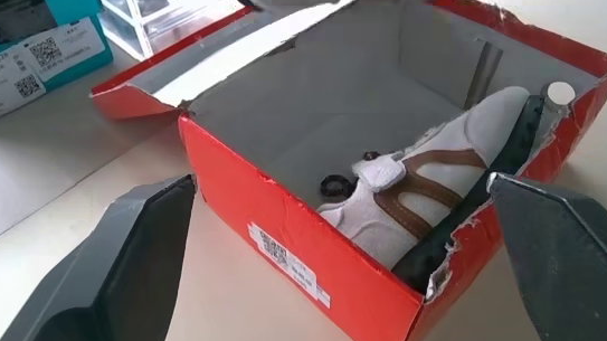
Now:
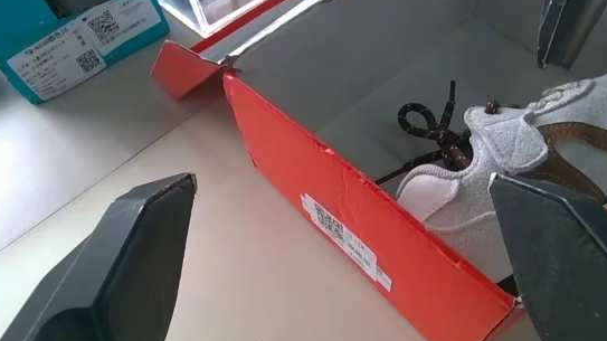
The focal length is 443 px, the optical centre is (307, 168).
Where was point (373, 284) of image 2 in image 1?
[315, 302]
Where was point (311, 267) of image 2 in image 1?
[256, 288]
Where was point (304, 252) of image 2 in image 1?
[250, 274]
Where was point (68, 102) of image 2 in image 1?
[4, 126]
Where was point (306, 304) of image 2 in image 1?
[253, 323]
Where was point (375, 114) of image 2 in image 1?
[313, 146]
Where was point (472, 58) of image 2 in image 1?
[398, 98]
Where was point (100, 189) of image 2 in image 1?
[41, 216]
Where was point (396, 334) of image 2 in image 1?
out of view
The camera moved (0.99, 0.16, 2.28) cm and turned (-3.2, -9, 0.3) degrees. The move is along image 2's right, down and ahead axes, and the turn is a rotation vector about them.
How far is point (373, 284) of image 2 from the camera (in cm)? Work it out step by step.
Same point in image 1: (315, 302)
Lens distortion: small
With the camera's turn undone = (315, 302) rotated by (3.2, 9, -0.3) degrees = (385, 277)
Parallax in x = 385 - 373 = 12 px
Pixels from centre = 385 - 307 = 78 px
Depth = (focal length * move right - pixels from centre * move ahead) / parallax = (443 * 0.99 - 78 * 2.28) / 12 = (438.57 - 177.84) / 12 = 260.73 / 12 = 21.7 cm
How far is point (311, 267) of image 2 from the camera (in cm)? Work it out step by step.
Same point in image 1: (256, 288)
Lens distortion: small
With the camera's turn undone = (256, 288) rotated by (3.2, 9, -0.3) degrees = (327, 261)
Parallax in x = 327 - 311 = 16 px
Pixels from centre = 327 - 307 = 20 px
Depth = (focal length * move right - pixels from centre * move ahead) / parallax = (443 * 0.99 - 20 * 2.28) / 16 = (438.57 - 45.6) / 16 = 392.97 / 16 = 24.6 cm
